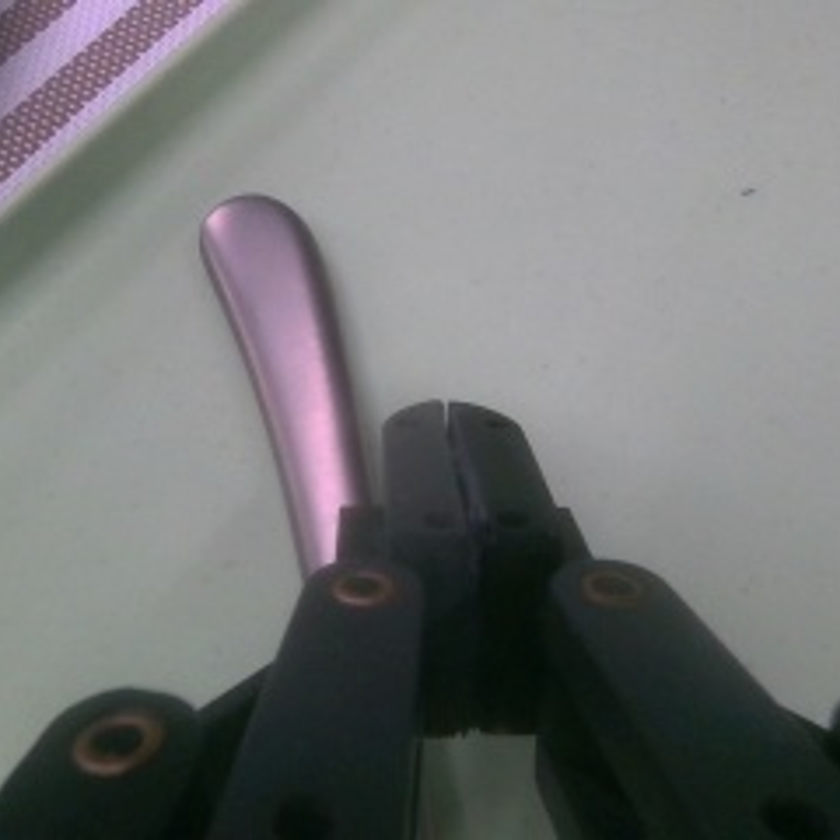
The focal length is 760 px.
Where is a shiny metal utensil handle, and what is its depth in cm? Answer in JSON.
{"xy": [285, 351], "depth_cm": 12.2}
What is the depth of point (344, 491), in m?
0.100
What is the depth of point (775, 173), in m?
0.135
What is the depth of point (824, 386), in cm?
12.1
